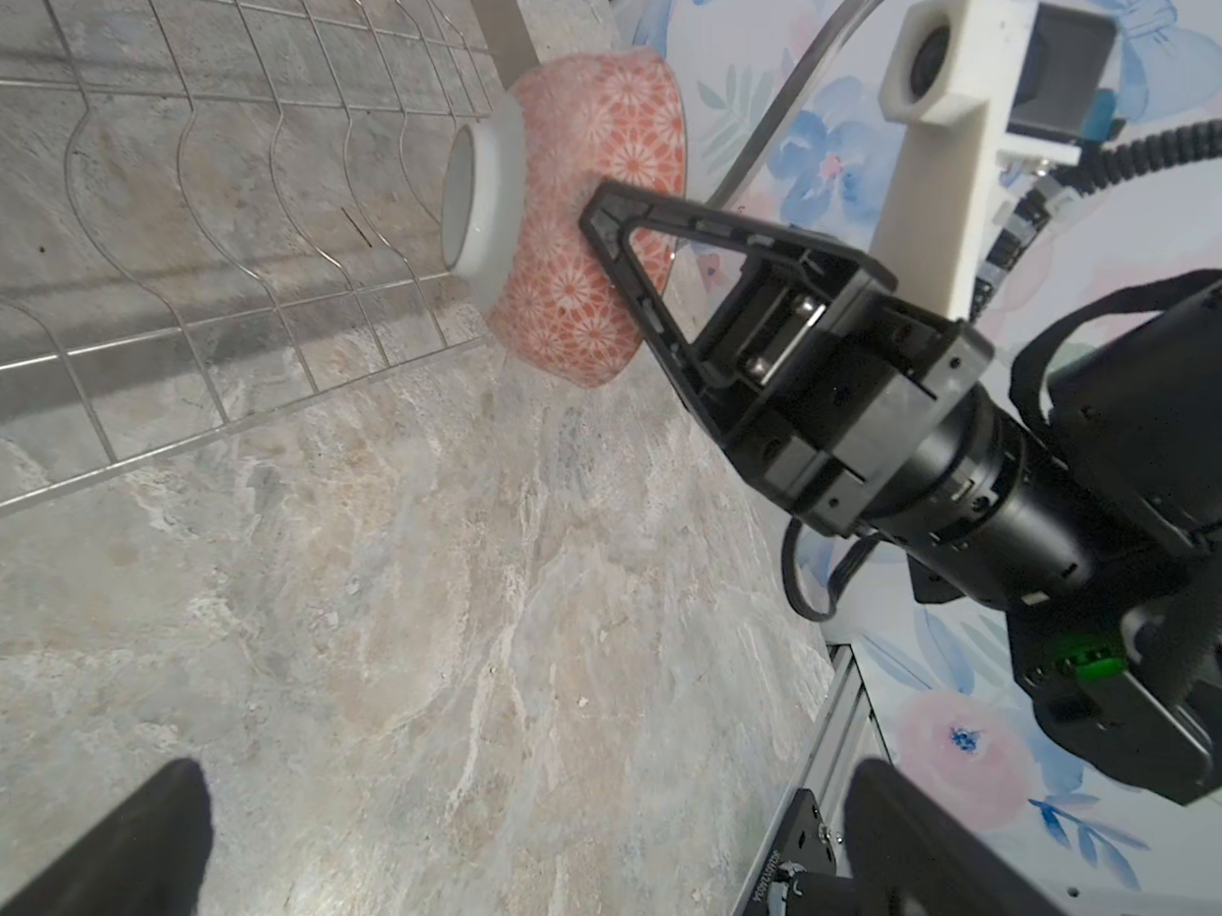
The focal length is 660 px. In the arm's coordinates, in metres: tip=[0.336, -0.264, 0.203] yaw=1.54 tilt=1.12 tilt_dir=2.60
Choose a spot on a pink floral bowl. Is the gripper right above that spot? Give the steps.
Pink floral bowl: at (585, 121)
Where the gripper would land: (105, 771)
Error right in the image ≈ 0.040 m
Error up in the image ≈ 0.166 m
Image right, in the arm's axes = (cos(yaw), sin(yaw)) = (cos(1.54), sin(1.54)) = (0.031, 1.000)
Image up, in the arm's axes = (-sin(yaw), cos(yaw)) = (-1.000, 0.031)
Move = error right × image right + error up × image up = 0.040 × (0.031, 1.000) + 0.166 × (-1.000, 0.031) = (-0.165, 0.045) m
New position = tip + move = (0.336, -0.264) + (-0.165, 0.045) = (0.171, -0.219) m
Length of the move = √((-0.165)² + 0.045²) = 0.171 m
Lined up (within 0.02 m)? 0.171 ≥ 0.02, so no
